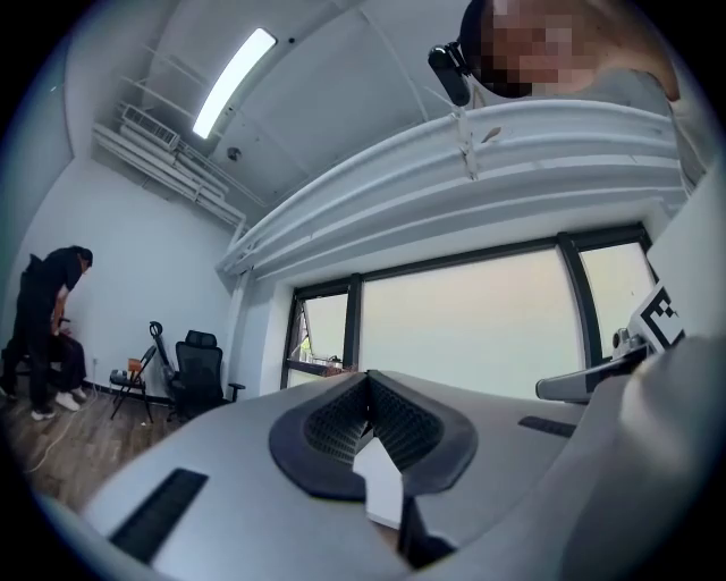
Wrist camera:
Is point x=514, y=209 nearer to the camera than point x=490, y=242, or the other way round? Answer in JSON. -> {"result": "point x=514, y=209"}
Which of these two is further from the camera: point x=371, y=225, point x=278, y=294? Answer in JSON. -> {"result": "point x=278, y=294"}
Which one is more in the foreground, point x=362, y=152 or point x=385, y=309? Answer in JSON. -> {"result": "point x=362, y=152"}
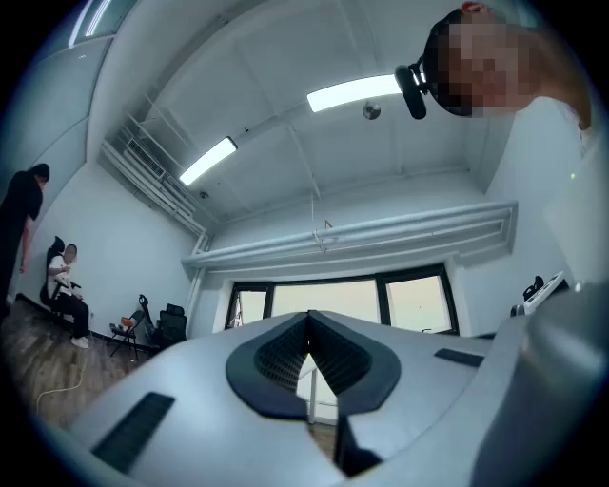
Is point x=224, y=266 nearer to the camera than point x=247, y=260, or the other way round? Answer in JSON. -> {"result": "point x=247, y=260"}
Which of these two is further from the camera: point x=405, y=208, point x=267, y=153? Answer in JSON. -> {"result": "point x=267, y=153"}
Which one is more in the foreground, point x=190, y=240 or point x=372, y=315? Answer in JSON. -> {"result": "point x=372, y=315"}
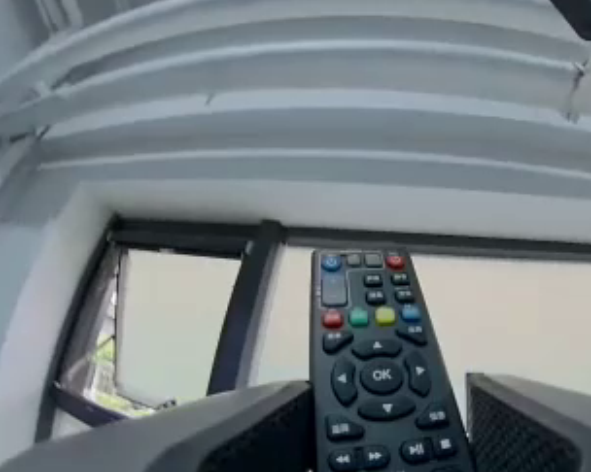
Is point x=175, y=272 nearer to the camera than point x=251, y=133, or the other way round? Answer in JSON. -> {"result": "point x=251, y=133"}
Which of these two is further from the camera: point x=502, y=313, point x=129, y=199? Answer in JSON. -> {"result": "point x=129, y=199"}
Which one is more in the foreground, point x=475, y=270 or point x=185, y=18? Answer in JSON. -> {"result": "point x=185, y=18"}
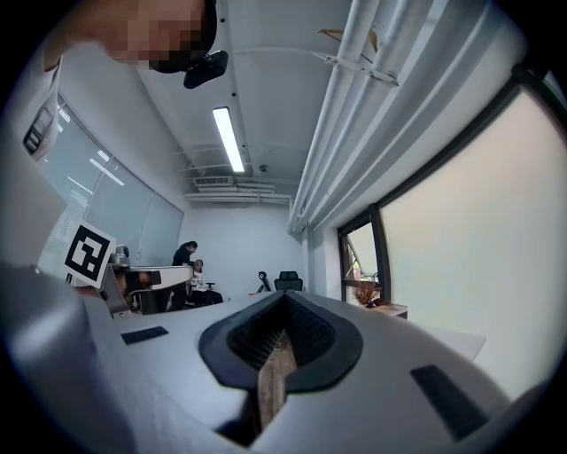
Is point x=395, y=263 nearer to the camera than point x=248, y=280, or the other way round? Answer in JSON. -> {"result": "point x=395, y=263"}
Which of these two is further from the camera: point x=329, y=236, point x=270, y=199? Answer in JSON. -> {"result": "point x=270, y=199"}
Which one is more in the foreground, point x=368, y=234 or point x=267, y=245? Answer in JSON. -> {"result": "point x=368, y=234"}
